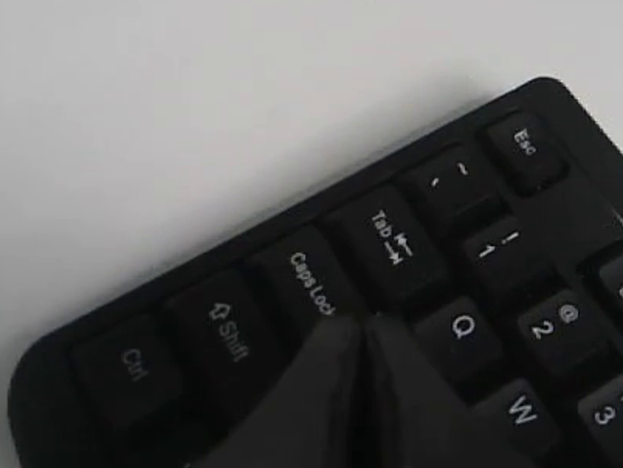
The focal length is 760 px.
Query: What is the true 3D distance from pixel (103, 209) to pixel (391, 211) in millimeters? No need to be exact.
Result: About 68mm
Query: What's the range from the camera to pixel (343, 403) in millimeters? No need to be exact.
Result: About 88mm
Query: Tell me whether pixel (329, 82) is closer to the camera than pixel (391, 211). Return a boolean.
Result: False
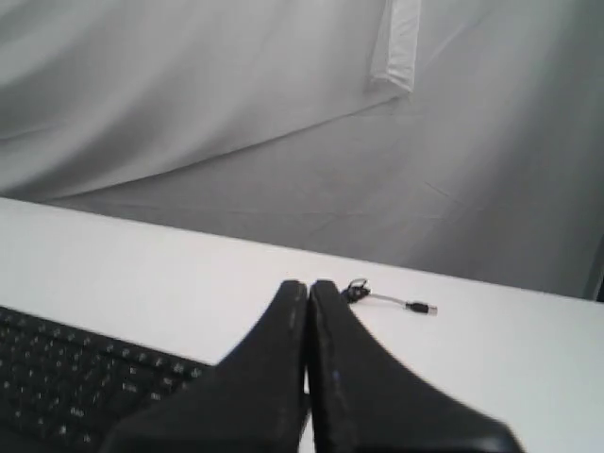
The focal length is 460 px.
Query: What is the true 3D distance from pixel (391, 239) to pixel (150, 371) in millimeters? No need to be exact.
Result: About 718mm
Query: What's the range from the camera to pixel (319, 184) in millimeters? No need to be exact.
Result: About 1070mm
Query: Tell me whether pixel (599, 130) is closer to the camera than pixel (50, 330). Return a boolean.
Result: False
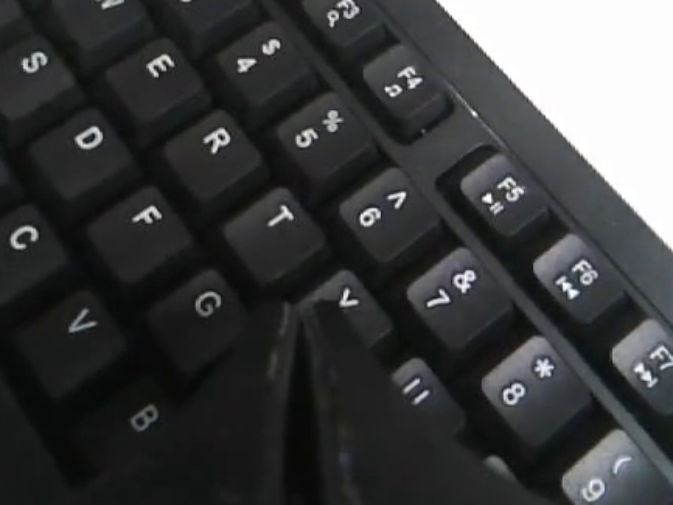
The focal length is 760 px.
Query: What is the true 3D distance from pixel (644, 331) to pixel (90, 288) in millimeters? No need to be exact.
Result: About 95mm
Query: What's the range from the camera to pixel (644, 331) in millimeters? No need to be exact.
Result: About 136mm
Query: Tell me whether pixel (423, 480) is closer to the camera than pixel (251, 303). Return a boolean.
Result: True
